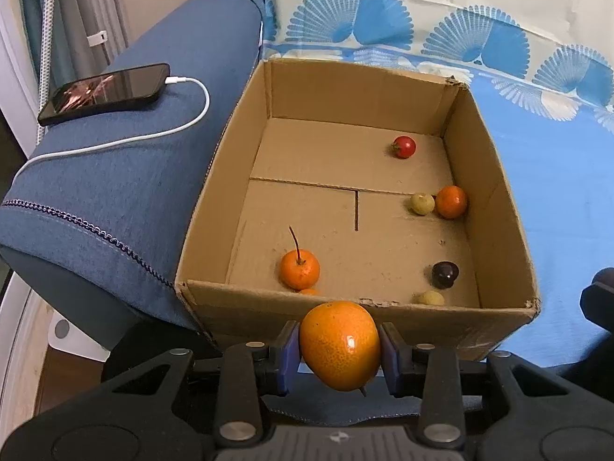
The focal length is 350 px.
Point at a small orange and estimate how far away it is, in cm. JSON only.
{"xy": [339, 342], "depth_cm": 12.7}
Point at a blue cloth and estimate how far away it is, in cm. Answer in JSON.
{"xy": [108, 217], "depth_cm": 23.8}
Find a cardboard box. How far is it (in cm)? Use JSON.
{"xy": [303, 156], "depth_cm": 45.0}
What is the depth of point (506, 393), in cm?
7.0
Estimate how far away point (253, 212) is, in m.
0.39
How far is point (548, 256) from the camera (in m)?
0.43
